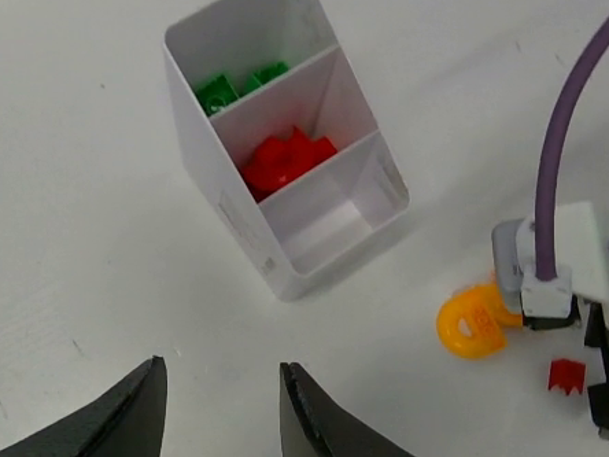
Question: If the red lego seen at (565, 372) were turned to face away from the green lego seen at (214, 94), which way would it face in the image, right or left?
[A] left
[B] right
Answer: B

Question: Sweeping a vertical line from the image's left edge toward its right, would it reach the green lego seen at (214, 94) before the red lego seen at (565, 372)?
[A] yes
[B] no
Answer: A

